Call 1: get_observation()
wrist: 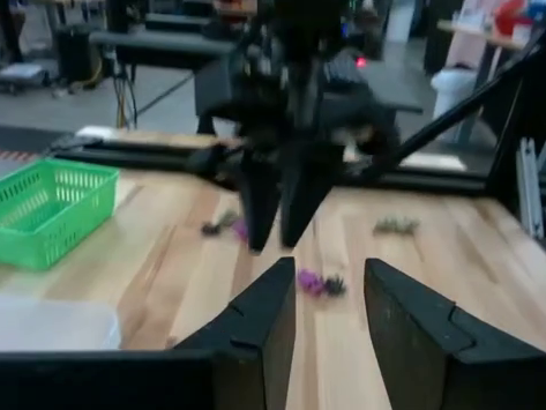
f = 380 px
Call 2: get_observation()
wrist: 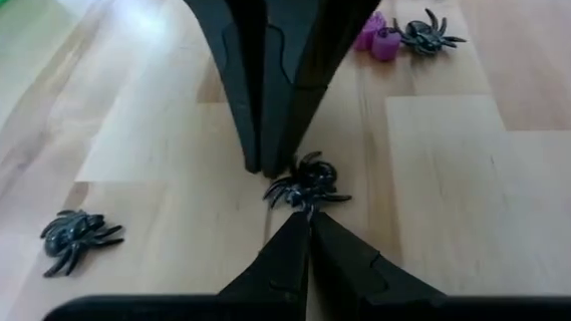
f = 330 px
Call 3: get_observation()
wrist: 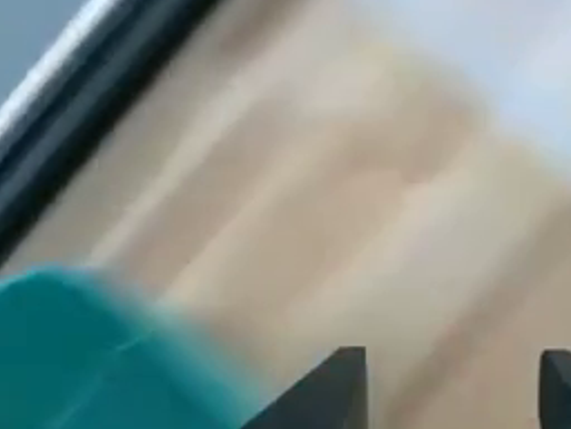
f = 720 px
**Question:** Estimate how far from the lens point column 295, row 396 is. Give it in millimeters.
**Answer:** I'd say 87 millimetres.

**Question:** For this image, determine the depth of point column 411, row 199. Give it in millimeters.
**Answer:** Its depth is about 222 millimetres.

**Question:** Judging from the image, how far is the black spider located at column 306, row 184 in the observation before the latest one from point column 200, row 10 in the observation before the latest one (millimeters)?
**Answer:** Somewhere around 69 millimetres.

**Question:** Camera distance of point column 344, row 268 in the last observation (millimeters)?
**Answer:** Around 225 millimetres.

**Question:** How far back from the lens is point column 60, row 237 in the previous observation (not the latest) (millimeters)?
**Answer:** 116 millimetres.

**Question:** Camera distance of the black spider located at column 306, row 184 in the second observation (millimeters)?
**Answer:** Maybe 120 millimetres.

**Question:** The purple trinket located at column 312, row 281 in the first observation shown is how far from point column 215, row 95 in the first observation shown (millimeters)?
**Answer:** Around 219 millimetres, point to point.

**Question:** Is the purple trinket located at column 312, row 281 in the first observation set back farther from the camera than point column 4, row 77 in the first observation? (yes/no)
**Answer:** No

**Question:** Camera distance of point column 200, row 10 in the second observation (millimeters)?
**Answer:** Close to 105 millimetres.

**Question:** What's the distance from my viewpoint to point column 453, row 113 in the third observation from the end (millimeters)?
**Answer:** The depth is 540 millimetres.

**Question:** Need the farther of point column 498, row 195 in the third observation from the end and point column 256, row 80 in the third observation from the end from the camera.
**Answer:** Point column 498, row 195 in the third observation from the end is the more distant one.

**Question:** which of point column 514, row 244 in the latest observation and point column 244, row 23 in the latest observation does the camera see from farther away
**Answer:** Point column 244, row 23 in the latest observation, it's more distant.

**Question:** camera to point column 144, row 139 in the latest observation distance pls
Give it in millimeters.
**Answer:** It's 255 millimetres away.

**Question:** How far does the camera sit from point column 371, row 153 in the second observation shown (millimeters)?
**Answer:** Its depth is about 126 millimetres.

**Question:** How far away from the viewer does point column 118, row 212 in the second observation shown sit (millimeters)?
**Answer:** Around 124 millimetres.

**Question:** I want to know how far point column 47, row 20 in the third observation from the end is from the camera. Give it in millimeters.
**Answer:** It's roughly 4186 millimetres from the lens.

